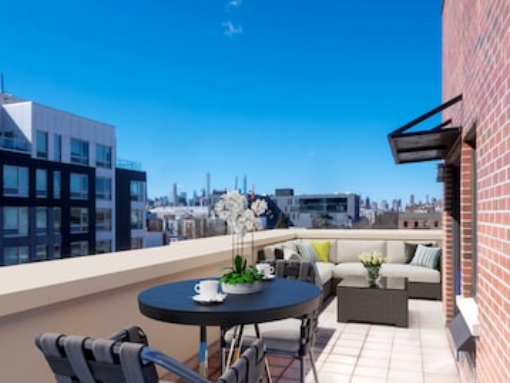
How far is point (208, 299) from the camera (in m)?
2.465
